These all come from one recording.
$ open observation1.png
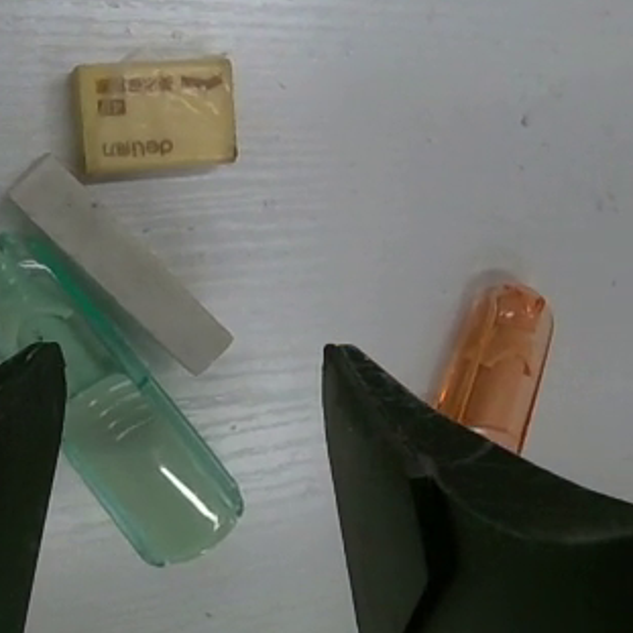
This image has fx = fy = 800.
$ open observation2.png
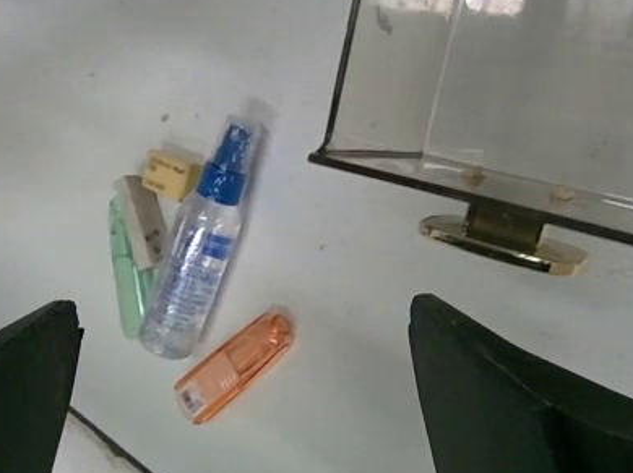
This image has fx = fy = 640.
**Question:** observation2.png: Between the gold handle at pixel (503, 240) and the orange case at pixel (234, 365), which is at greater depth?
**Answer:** The orange case

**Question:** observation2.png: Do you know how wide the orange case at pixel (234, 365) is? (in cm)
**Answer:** 2.6 cm

